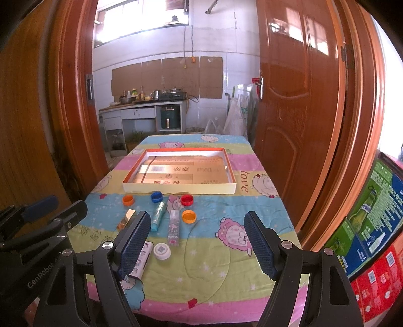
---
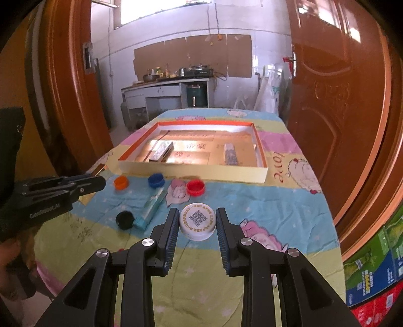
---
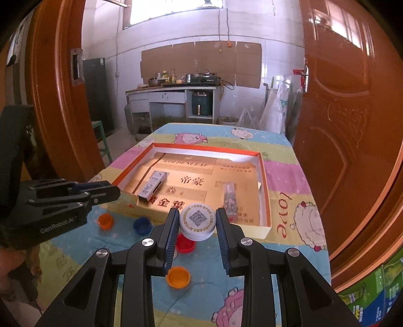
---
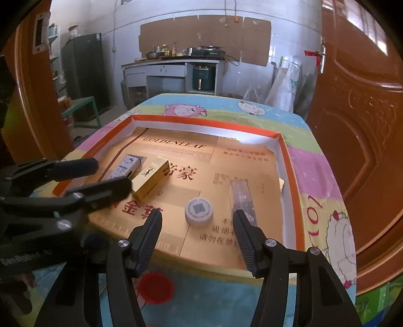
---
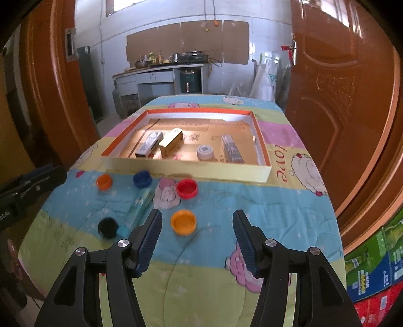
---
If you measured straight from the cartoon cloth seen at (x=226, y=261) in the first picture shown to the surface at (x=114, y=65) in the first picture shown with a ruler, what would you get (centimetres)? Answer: 289.4
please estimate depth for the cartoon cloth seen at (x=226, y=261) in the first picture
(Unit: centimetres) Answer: 23.3
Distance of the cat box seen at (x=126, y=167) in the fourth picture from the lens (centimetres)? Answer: 19.6
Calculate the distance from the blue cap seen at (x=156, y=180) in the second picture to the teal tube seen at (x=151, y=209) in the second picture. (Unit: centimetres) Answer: 7.0
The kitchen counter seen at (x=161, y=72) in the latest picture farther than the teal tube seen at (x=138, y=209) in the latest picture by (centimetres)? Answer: 126.9
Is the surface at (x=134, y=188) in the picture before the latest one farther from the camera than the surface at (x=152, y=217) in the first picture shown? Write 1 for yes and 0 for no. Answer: 0
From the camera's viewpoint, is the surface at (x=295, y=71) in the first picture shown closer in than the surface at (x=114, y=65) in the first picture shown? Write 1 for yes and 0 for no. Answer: 1
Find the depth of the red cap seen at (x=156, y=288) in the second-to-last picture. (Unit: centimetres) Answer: 10.0
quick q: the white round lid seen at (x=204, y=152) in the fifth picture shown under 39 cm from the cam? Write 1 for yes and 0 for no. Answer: 1
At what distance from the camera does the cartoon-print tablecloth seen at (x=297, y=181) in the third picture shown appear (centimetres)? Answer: 32.7
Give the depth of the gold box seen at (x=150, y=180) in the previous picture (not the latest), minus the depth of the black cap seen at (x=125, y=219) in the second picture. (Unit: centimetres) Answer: -2.9
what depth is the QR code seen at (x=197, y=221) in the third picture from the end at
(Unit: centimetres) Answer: 11.5
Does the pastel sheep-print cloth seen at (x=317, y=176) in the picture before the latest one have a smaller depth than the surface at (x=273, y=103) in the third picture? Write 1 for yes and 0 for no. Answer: 1
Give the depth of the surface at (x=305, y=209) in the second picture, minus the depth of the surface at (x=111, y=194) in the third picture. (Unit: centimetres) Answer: 4.7
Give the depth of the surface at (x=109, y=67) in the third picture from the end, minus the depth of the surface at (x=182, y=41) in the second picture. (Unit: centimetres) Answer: 42.6
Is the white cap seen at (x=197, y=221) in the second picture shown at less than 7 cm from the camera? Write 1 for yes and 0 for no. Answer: 0
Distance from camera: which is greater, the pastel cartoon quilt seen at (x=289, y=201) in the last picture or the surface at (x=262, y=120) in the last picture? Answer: surface at (x=262, y=120) in the last picture
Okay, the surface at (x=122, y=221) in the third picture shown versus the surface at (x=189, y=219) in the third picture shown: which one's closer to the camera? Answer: surface at (x=189, y=219) in the third picture shown
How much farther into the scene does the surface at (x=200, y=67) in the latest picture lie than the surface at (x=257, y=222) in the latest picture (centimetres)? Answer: 124.2
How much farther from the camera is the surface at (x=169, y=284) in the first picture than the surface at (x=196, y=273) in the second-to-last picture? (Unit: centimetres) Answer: 7.7
